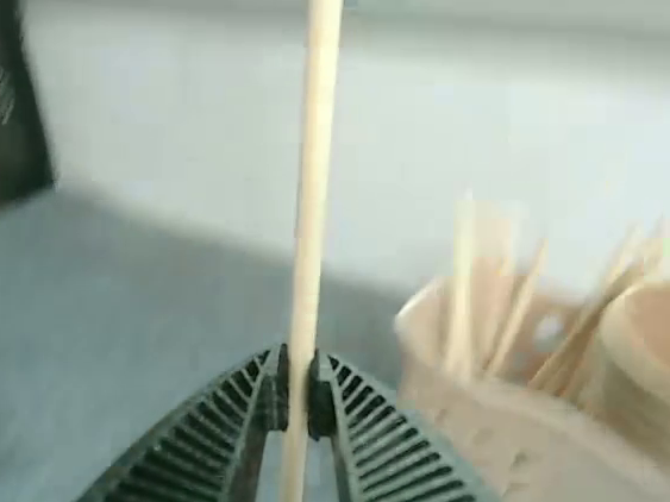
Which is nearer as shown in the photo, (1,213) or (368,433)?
(368,433)

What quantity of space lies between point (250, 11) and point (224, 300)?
0.250 meters

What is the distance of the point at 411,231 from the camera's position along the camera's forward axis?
0.474 metres

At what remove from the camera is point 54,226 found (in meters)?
0.619

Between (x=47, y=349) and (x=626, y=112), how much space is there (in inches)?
18.07

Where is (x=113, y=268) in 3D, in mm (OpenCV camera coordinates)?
(-222, 17, 539)

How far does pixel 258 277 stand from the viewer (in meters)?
0.527

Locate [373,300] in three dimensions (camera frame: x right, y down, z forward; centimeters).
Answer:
(3.5, 4.6, 49.7)

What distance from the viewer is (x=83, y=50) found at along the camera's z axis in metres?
0.568

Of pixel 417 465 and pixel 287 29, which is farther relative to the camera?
pixel 287 29

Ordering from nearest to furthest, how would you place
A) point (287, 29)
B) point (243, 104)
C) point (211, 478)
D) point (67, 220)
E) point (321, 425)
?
point (211, 478), point (321, 425), point (287, 29), point (243, 104), point (67, 220)

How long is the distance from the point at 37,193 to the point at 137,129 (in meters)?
0.207

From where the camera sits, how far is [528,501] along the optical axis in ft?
0.610

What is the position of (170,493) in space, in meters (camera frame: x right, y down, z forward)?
(-0.025, 0.037, 0.081)

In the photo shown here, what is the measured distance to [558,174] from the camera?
15.41 inches

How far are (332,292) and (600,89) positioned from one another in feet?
0.904

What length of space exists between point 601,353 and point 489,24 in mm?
273

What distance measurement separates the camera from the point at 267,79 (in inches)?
18.64

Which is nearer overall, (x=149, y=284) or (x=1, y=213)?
(x=149, y=284)

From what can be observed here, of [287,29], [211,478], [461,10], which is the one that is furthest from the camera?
[287,29]

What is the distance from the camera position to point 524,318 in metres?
0.244

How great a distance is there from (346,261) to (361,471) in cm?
43.7

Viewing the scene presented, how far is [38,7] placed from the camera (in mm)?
571
